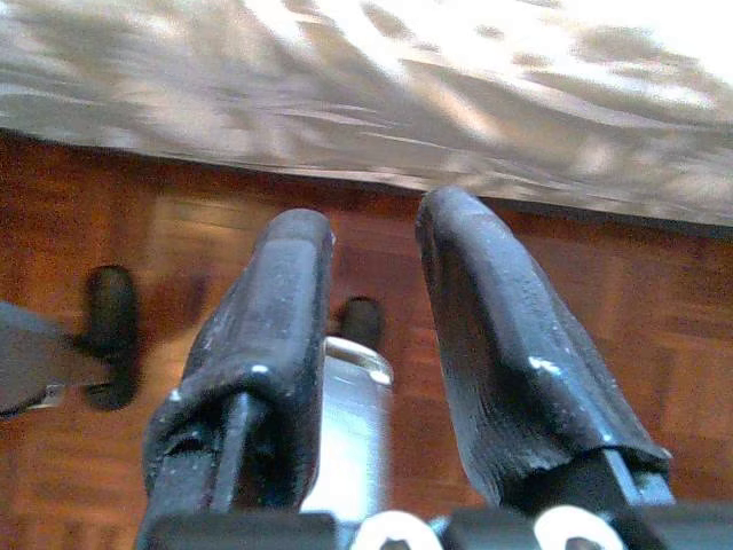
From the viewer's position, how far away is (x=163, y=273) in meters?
0.680

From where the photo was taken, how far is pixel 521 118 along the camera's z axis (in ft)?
1.029

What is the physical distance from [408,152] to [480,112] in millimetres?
85

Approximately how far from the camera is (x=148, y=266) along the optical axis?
678mm

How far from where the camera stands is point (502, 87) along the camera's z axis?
28.8 cm

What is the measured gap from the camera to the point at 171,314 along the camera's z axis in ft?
2.230

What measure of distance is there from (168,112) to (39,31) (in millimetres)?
94

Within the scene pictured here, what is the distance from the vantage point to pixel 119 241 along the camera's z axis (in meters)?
0.681

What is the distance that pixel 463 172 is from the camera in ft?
1.344

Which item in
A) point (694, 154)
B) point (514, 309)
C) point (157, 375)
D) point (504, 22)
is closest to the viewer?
point (514, 309)

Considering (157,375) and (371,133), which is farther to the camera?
(157,375)

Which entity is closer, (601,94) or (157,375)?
(601,94)

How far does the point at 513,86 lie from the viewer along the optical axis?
287 millimetres

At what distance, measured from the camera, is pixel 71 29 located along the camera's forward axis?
0.941 ft

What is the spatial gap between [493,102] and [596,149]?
0.104m

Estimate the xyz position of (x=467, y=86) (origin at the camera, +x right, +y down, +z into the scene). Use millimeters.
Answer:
(67, -117, 289)

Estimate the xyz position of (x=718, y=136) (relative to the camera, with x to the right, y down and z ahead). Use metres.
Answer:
(0.252, -0.095, 0.318)

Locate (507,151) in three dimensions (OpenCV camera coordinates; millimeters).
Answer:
(115, -94, 358)

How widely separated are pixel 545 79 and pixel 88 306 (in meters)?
0.632

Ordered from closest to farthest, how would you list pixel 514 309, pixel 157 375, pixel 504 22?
pixel 514 309, pixel 504 22, pixel 157 375

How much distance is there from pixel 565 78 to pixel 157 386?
2.179 ft

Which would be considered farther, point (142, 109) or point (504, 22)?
point (142, 109)

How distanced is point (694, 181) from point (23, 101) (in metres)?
0.562
